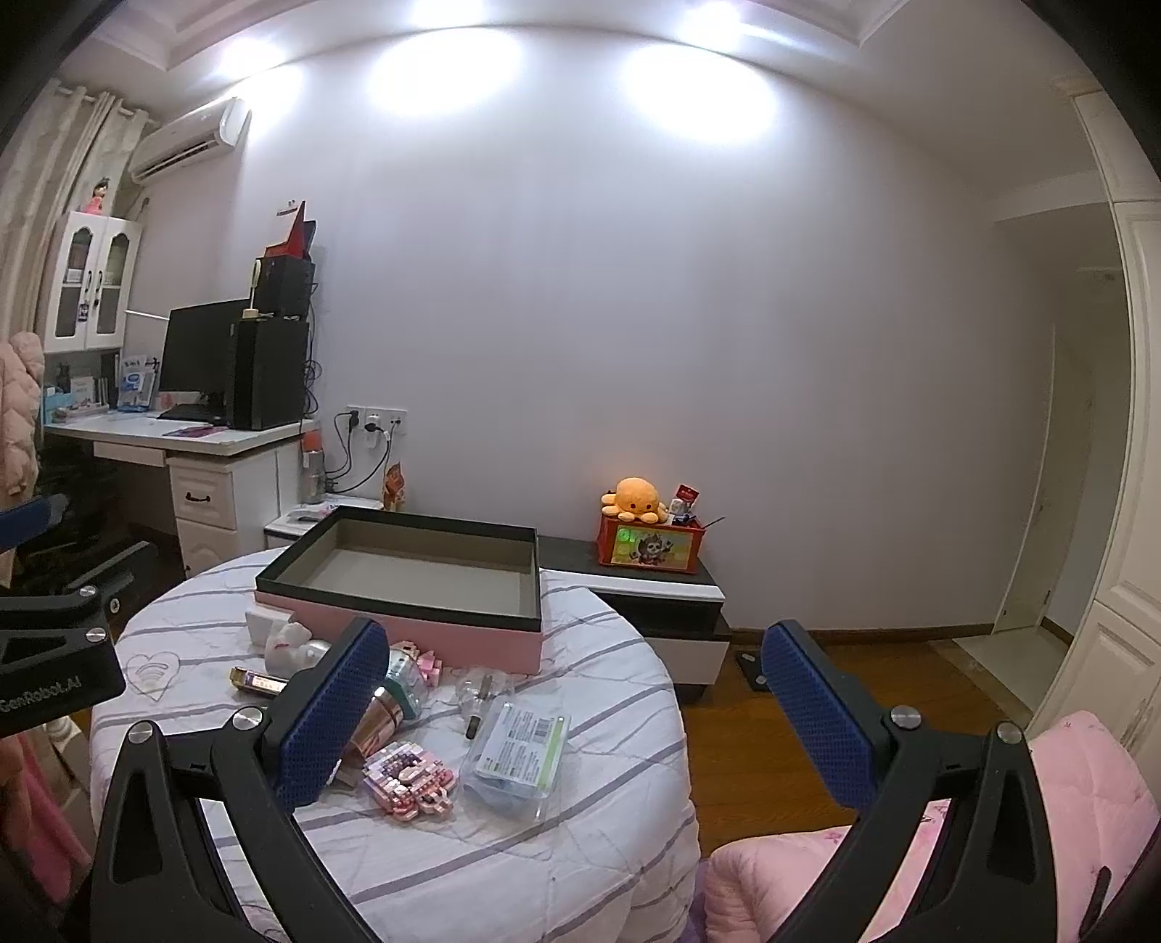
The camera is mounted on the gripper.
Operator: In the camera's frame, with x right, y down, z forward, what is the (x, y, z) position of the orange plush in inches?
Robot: (7.7, 0.2, 53.7)
